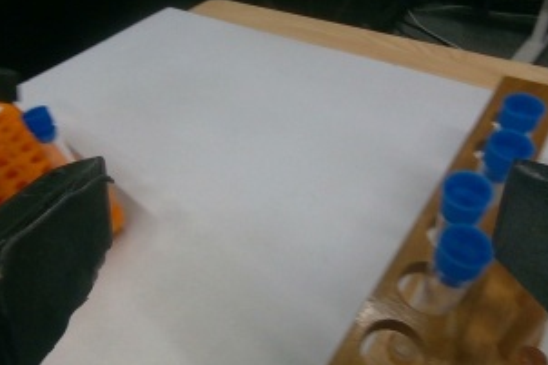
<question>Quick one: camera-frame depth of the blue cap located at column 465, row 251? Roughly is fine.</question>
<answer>0.12 metres.</answer>
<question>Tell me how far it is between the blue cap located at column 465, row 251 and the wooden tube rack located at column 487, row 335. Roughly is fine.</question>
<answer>0.11 metres.</answer>
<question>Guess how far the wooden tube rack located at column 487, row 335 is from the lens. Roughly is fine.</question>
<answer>0.20 metres.</answer>
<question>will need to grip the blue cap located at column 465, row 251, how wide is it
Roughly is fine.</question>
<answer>0.02 metres.</answer>
